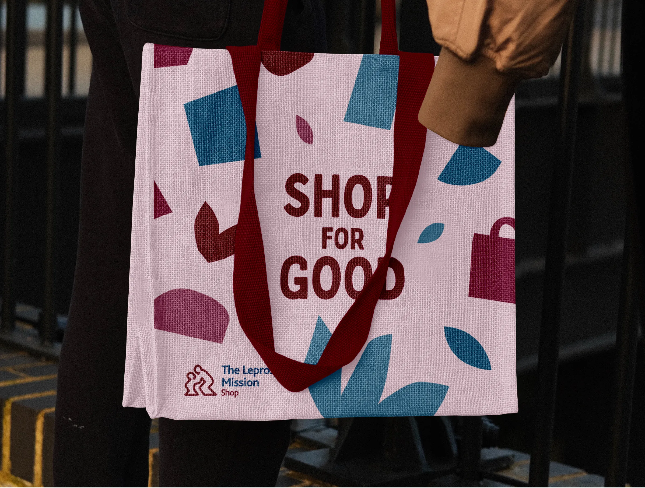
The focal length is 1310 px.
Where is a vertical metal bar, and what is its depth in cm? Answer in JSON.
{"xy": [626, 350], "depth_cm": 173.2}
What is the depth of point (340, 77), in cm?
152.2
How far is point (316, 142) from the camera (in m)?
1.521
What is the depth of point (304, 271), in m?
1.526
